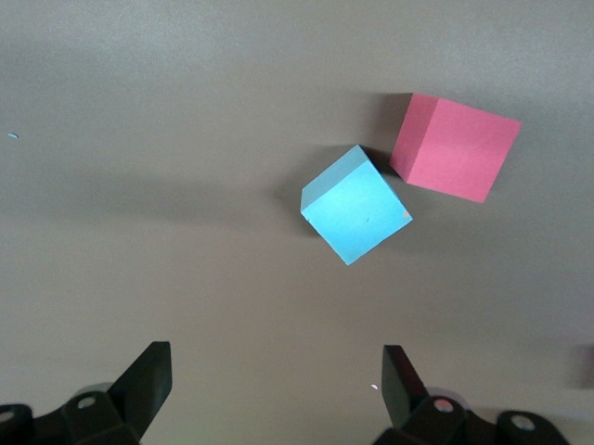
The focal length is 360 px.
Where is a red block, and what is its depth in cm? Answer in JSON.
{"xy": [455, 148], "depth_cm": 24.3}
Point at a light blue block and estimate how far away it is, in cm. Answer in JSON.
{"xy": [357, 207], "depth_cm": 26.3}
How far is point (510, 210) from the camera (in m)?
0.323
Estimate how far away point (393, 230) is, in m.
0.270
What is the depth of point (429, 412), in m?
0.102
